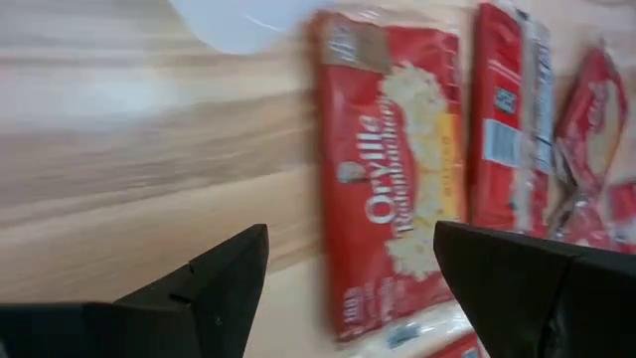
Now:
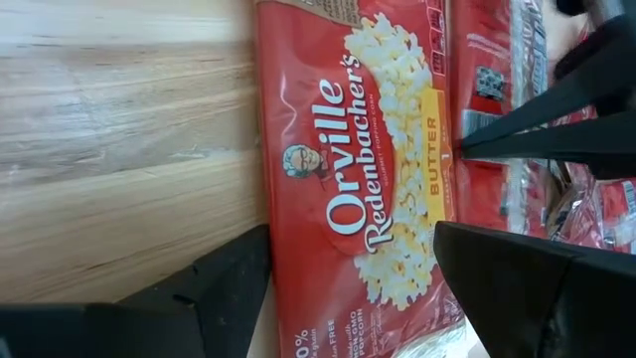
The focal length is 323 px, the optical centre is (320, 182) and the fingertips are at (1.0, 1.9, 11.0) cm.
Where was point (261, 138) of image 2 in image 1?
[323, 157]
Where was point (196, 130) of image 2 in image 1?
[272, 153]
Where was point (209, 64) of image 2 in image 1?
[284, 107]
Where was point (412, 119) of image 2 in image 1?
[430, 139]
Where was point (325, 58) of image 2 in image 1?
[366, 99]
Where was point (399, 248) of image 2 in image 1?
[419, 235]
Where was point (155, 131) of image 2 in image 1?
[241, 155]
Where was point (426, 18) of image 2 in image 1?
[443, 59]
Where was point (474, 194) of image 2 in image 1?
[488, 191]
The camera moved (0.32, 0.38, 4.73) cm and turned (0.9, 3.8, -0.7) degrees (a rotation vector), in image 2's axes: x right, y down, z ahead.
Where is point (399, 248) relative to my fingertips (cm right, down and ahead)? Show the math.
In image 1: (419, 235)
Lens distortion: small
Corrected for the turn = (419, 235) rotated by (-0.9, -3.8, 0.7) degrees = (396, 240)
Parallax in y = 240 - 248 = -8 px, too small to triangulate
Depth ~ 13.4 cm
Right of the camera = (x - centre x) * depth / focal length = (399 - 320) * 13.4 / 323 = 3.3 cm
Down from the camera = (y - centre y) * depth / focal length = (248 - 182) * 13.4 / 323 = 2.7 cm
Offset = (right, down, depth) - fingertips = (3.3, 2.7, 13.4) - (1.0, 1.9, 11.0) = (2.3, 0.8, 2.4) cm
If I closed now, would that point be between the fingertips? no
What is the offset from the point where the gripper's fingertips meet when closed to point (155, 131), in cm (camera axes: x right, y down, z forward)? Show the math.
In image 1: (241, 155)
Lens distortion: small
Corrected for the turn = (241, 155) rotated by (-0.9, -3.8, 0.7) degrees = (218, 159)
Parallax in x = 218 - 155 = 63 px
Pixels from centre = 218 - 320 = -102 px
Depth = (focal length * move right - pixels from centre * move ahead) / parallax = (323 * 0.32 - (-102) * 4.73) / 63 = (103.36 - (-482.46)) / 63 = 585.82 / 63 = 9.3 cm
Right of the camera = (x - centre x) * depth / focal length = (155 - 320) * 9.3 / 323 = -4.8 cm
Down from the camera = (y - centre y) * depth / focal length = (131 - 182) * 9.3 / 323 = -1.5 cm
Offset = (right, down, depth) - fingertips = (-4.8, -1.5, 9.3) - (1.0, 1.9, 11.0) = (-5.8, -3.4, -1.7) cm
If I closed now, would that point be between the fingertips? no
